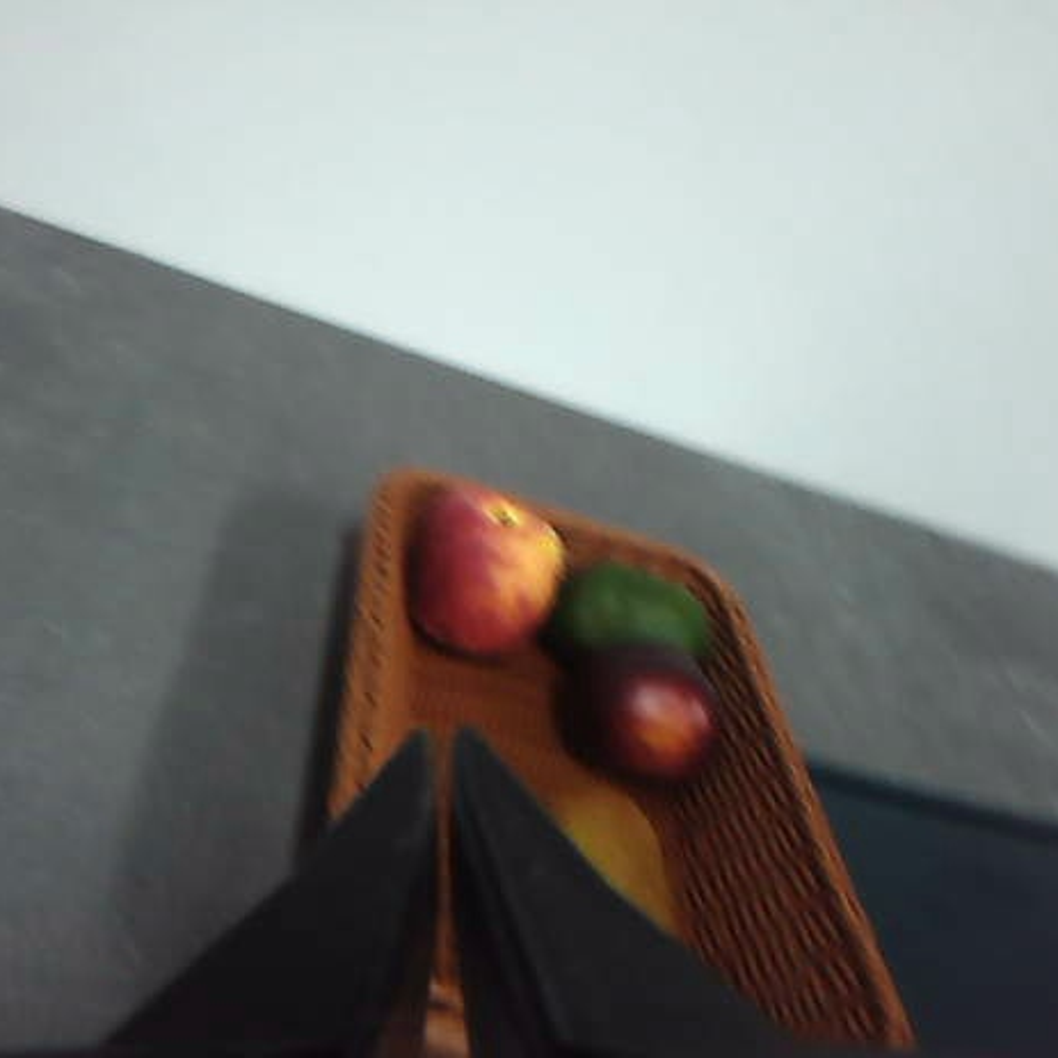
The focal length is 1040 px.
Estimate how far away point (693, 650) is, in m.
0.481
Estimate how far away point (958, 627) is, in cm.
74.6
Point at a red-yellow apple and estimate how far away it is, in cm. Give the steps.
Position in the image: (483, 567)
Opposite edges: (450, 647), (507, 498)
Size in the image = sqrt((507 - 450)^2 + (647 - 498)^2) = 160 px
True size ≈ 7.4 cm
Depth = focal length * true size / size in the image = 1040 * 7.4 / 160 = 48.1 cm
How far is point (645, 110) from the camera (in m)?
0.690
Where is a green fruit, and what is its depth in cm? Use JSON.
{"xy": [627, 608], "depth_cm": 48.4}
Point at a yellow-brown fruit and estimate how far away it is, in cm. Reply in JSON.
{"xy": [611, 837], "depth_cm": 35.8}
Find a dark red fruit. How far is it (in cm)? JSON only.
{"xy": [652, 714], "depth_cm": 42.8}
